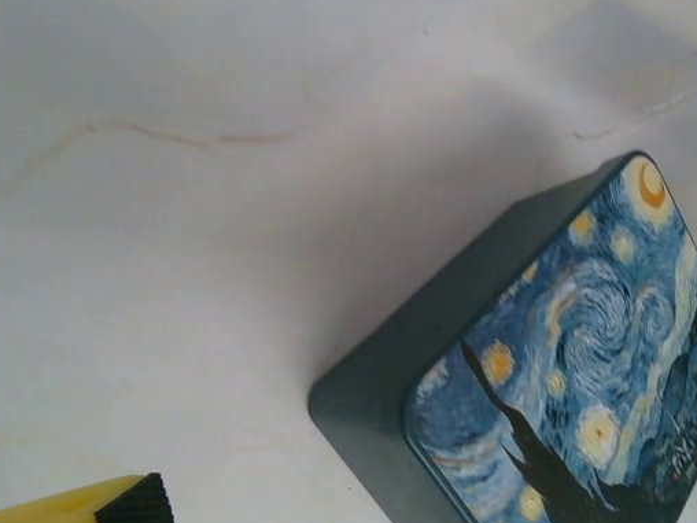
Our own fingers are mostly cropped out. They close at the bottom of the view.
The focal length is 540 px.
How far apart are the fingertips and the starry-night box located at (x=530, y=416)? Round it. Tell me briefly. Looks like 9 cm.
